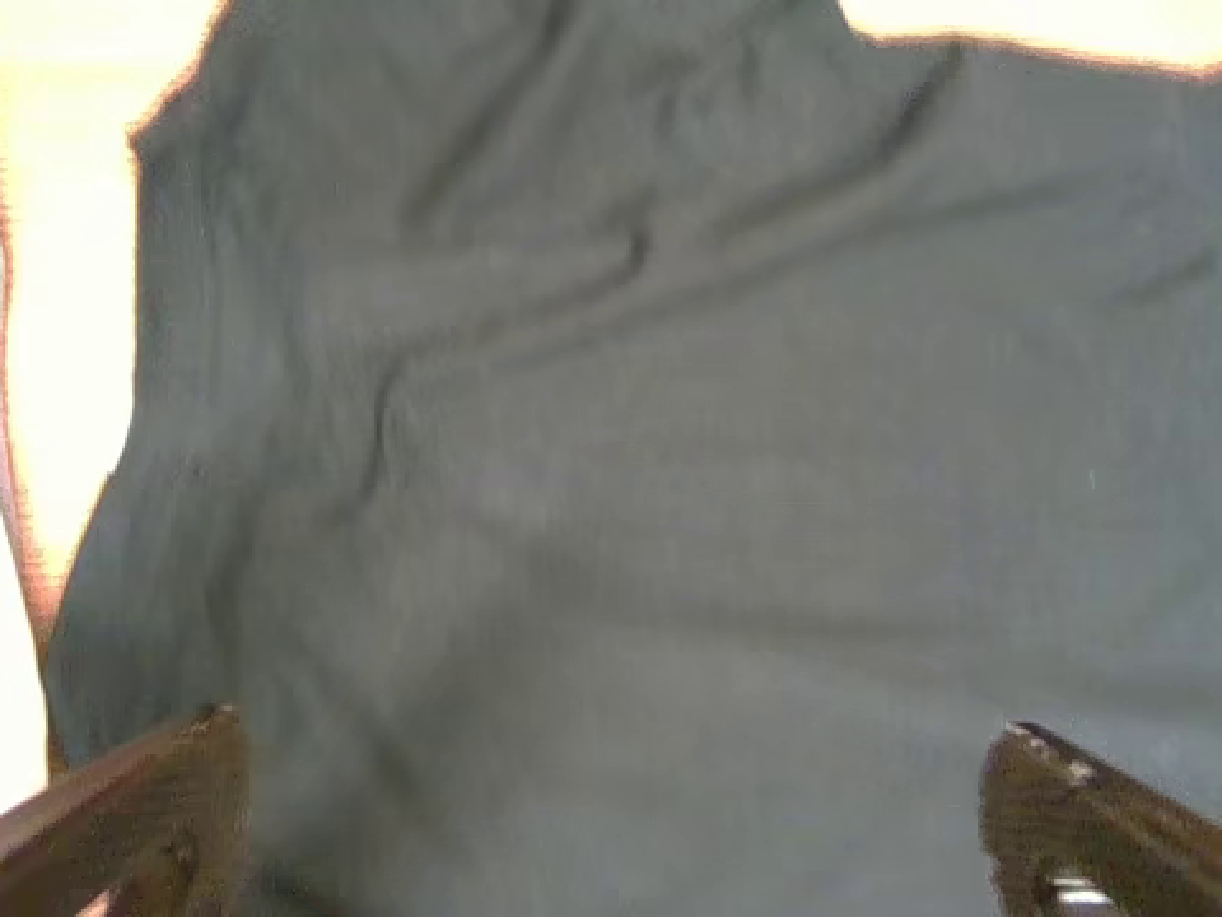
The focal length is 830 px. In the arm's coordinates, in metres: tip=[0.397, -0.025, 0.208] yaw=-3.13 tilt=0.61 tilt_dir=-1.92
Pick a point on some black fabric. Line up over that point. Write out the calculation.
Black fabric: pixel (785, 396)
Spot straight below the gripper: (477, 614)
Offset right in the picture ≈ 0.122 m
Offset up in the picture ≈ 0.088 m
Picture right, in the arm's axes = (cos(yaw), sin(yaw)) = (cos(-3.13), sin(-3.13)) = (-1.000, -0.012)
Picture up, in the arm's axes = (-sin(yaw), cos(yaw)) = (0.012, -1.000)
Move = offset right × picture right + offset up × picture up = 0.122 × (-1.000, -0.012) + 0.088 × (0.012, -1.000) = (-0.121, -0.089) m
New position = tip + move = (0.397, -0.025) + (-0.121, -0.089) = (0.276, -0.114) m
Length of the move = √((-0.121)² + (-0.089)²) = 0.150 m
Already lined up (within 0.02 m)? 0.150 ≥ 0.02, so no
